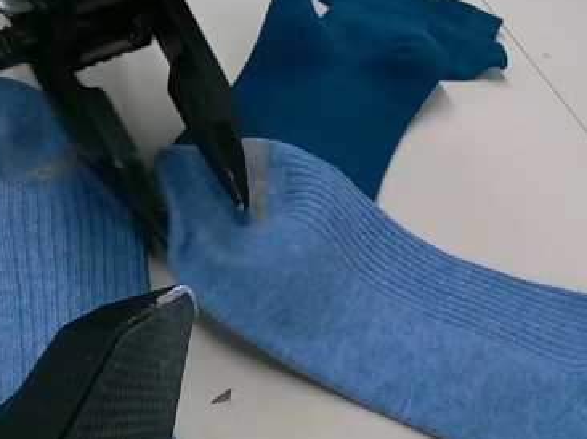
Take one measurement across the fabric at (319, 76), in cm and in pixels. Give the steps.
Actual size ≈ 8.1 cm
Endpoints: (255, 45), (409, 120)
Apparent size = √((409 - 255)² + (120 - 45)²) = 171 px
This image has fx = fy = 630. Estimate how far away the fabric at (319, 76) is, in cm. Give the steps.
Distance = focal length × actual size / apparent size = 630 × 8.1 / 171 = 29.8 cm
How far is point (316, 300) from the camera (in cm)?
21.4
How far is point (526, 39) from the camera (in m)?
0.411
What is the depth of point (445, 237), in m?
0.265
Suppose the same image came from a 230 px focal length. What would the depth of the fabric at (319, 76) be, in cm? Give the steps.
Distance = focal length × actual size / apparent size = 230 × 8.1 / 171 = 10.9 cm
